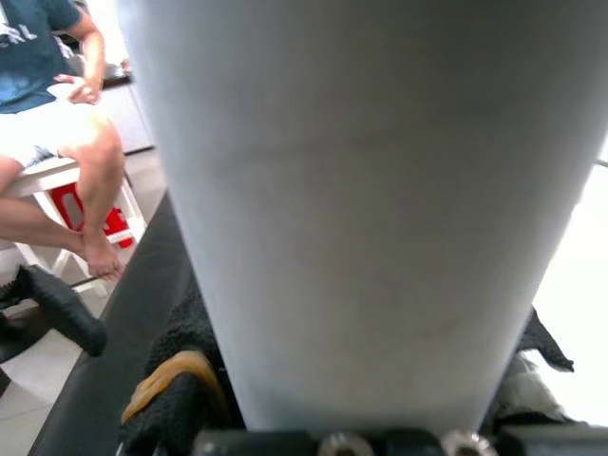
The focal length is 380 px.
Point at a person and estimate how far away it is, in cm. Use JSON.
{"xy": [47, 115], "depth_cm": 98.9}
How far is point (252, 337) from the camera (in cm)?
6.7
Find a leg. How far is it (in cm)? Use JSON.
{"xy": [370, 209], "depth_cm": 5.1}
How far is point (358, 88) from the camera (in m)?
0.04
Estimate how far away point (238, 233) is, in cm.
5.7
